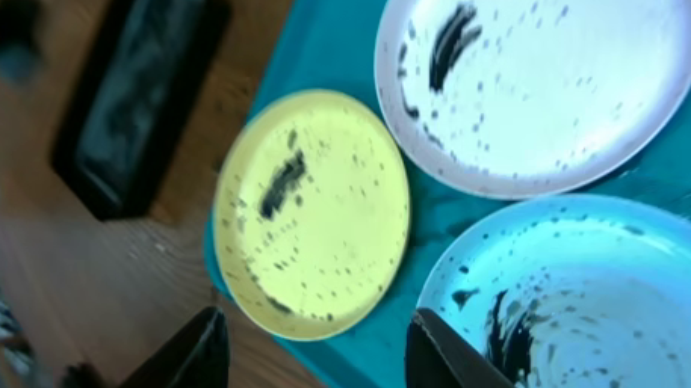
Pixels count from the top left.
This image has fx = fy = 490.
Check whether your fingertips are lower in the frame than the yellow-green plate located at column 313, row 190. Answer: Yes.
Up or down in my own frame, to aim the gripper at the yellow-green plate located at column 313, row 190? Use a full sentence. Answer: In the tool frame, the vertical direction toward the yellow-green plate located at column 313, row 190 is down.
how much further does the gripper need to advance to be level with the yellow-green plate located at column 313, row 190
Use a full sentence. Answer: The axial distance from the jaws to the yellow-green plate located at column 313, row 190 is 27.1cm.
